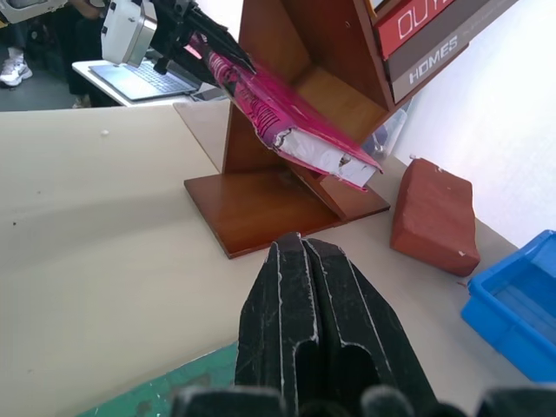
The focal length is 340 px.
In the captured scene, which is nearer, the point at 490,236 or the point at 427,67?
the point at 427,67

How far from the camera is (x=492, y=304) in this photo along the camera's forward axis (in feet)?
1.178

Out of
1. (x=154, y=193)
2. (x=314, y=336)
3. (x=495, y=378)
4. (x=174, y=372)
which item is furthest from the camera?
(x=154, y=193)

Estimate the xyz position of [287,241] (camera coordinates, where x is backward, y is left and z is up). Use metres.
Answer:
(-0.084, -0.003, -0.008)

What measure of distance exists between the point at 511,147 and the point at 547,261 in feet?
1.033

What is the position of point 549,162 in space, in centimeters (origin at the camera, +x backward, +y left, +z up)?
(-65.7, -53.6, 9.0)

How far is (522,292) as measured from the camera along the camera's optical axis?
0.468 m

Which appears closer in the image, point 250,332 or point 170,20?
point 250,332

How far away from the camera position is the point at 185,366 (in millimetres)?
284

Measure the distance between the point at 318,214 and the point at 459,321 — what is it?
0.222 m

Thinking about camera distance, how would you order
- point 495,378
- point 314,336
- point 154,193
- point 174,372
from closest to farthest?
1. point 314,336
2. point 174,372
3. point 495,378
4. point 154,193

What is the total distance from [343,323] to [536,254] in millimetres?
567

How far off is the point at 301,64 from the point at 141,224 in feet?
0.990

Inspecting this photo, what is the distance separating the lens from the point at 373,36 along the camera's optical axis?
0.984 ft

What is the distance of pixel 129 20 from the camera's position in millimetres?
262

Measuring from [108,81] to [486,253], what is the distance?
1.020 metres

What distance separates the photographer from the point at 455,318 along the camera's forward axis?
1.316 feet

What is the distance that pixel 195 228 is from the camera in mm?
432

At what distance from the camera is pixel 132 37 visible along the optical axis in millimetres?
267

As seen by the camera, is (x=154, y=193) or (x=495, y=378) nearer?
(x=495, y=378)

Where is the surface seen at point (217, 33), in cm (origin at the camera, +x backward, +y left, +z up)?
(-30.7, 5.0, 15.8)

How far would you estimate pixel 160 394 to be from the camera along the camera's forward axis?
0.261 meters

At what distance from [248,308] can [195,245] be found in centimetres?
35.5
